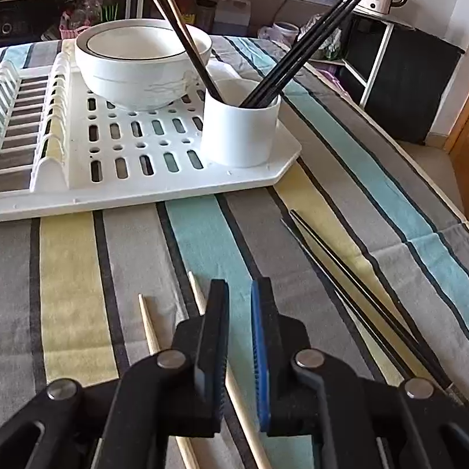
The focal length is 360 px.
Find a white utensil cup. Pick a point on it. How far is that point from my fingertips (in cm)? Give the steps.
Where the fingertips would meet: at (236, 289), depth: about 13.1 cm
White utensil cup: at (237, 137), depth: about 30.1 cm
Forward = object depth - fingertip depth = 30.1 - 13.1 = 17.0 cm
Right of the fingertips: about 0.1 cm
Down from the fingertips: about -8.5 cm
Distance = sqrt(forward^2 + right^2 + down^2) = sqrt(17.0^2 + 0.1^2 + (-8.5)^2) = 19.0 cm
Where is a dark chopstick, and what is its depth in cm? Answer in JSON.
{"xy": [189, 48], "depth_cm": 28.5}
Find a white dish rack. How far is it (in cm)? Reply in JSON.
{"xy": [19, 145], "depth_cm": 30.0}
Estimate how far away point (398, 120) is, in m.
1.90
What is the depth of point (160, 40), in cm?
39.4
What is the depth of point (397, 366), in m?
0.21
